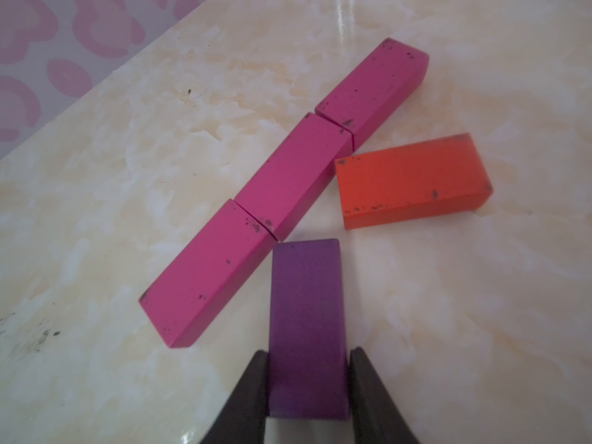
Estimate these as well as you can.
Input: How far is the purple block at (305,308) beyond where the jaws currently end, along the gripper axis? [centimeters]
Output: 0.8 cm
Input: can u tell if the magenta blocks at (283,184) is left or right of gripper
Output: left
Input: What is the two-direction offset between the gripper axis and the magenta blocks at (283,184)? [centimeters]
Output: 1.2 cm to the left and 4.9 cm up
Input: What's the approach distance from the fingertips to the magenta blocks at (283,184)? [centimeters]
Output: 5.3 cm
